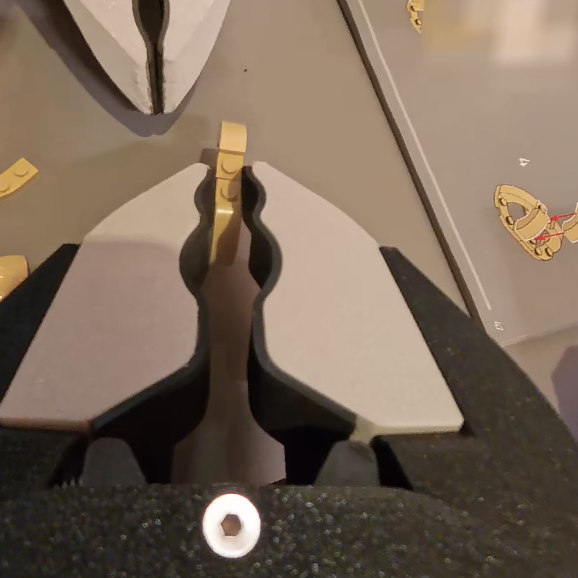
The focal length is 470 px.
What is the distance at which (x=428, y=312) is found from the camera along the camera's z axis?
8.7cm

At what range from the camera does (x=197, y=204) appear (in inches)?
4.10

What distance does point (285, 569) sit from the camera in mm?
53

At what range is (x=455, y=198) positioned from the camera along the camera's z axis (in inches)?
7.61

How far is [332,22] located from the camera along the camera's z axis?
20.1 centimetres

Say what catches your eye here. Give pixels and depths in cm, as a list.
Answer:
- tan arch assembly (227,212): 13.3 cm

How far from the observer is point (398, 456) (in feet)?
0.222

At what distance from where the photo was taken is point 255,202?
0.368 ft

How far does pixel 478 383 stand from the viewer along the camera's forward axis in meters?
0.077
